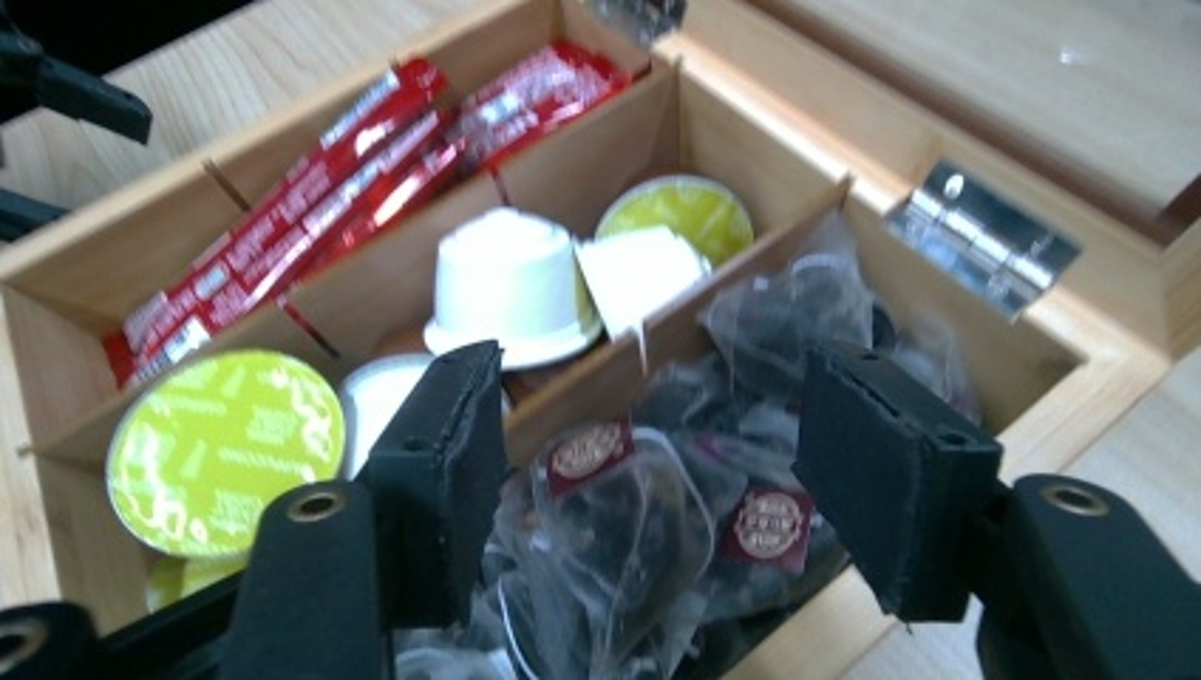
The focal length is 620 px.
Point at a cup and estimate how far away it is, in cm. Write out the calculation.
Position in the image: (511, 290)
Endpoints: (506, 366), (531, 215)
Span in pixels = √((531 − 506)² + (366 − 215)²) = 153 px
True span ≈ 4.3 cm
Distance from the camera = focal length × true span / span in pixels = 620 × 4.3 / 153 = 17.4 cm
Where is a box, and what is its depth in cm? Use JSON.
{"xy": [749, 109], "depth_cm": 17.9}
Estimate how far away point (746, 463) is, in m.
0.149
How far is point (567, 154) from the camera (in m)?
0.190
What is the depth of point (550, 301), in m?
0.167
